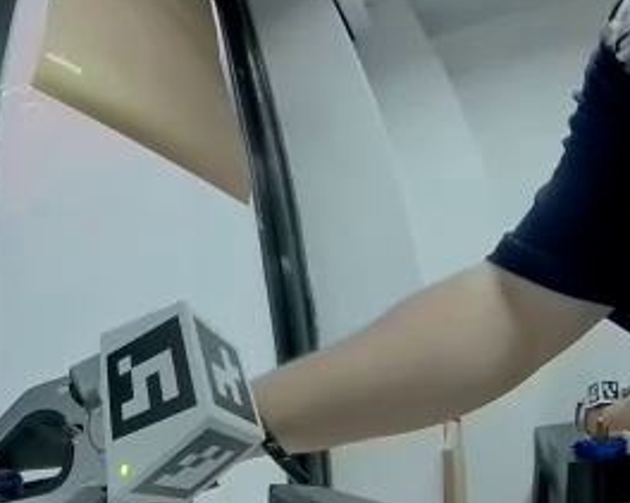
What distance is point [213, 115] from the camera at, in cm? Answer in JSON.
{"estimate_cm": 84.8}
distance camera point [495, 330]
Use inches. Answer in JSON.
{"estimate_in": 10.6}
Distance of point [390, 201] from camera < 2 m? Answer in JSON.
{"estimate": true}
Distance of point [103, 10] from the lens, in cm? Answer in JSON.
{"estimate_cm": 55.2}
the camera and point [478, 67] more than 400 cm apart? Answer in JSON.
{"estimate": false}
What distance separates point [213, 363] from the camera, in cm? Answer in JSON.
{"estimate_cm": 15.0}
